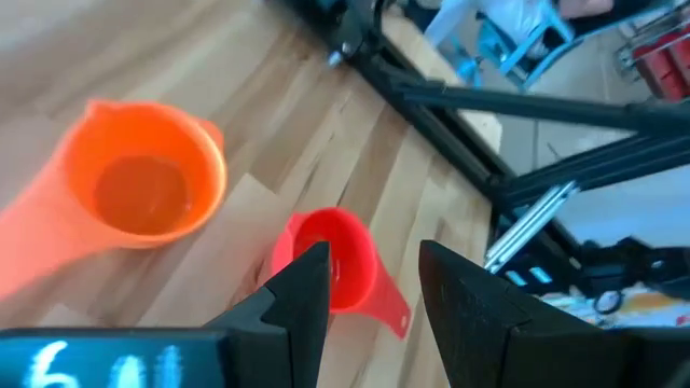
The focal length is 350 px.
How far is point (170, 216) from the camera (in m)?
0.249
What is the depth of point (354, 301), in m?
0.266
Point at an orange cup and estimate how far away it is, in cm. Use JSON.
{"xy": [125, 190], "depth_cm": 23.6}
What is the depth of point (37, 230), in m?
0.165
